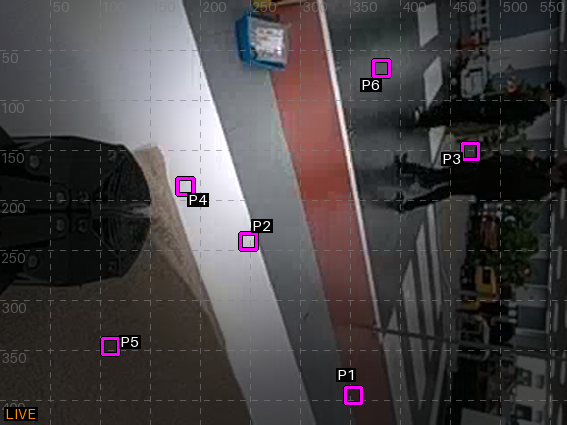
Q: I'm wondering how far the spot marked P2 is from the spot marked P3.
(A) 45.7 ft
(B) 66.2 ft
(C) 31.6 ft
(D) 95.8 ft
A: (C) 31.6 ft
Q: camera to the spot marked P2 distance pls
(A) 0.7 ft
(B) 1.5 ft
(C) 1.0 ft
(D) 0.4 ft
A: (B) 1.5 ft
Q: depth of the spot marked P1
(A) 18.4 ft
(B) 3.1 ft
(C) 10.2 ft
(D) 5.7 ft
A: (C) 10.2 ft
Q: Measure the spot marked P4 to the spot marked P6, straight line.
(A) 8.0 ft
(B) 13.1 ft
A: (B) 13.1 ft
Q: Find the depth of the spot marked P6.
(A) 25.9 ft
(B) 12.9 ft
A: (B) 12.9 ft
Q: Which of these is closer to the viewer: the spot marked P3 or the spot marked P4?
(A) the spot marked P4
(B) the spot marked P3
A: (A) the spot marked P4
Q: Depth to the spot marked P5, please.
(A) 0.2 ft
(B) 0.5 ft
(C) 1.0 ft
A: (C) 1.0 ft
